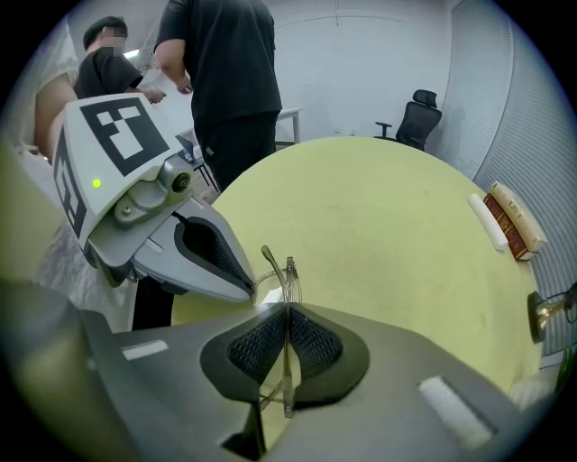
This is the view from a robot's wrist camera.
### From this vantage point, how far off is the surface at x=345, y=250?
I'd estimate 166 mm.

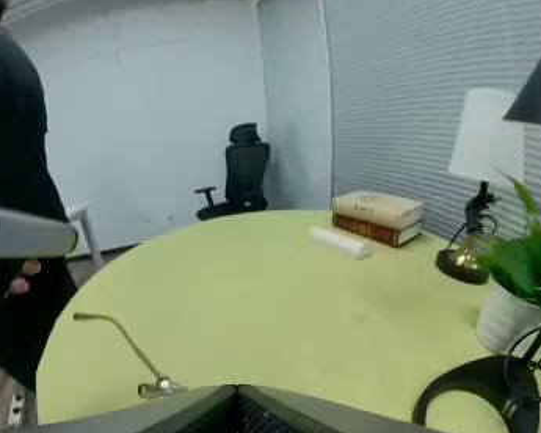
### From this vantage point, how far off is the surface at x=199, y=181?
I'd estimate 2505 mm.

